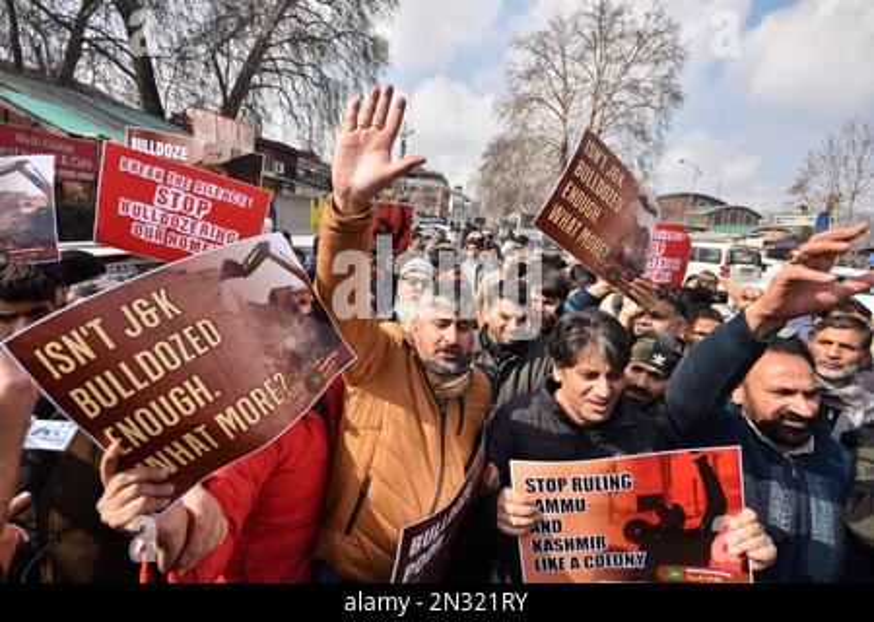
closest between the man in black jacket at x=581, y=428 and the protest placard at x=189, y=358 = protest placard
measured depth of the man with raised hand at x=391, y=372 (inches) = 54.9
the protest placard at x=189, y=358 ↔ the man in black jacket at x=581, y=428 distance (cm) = 85.5
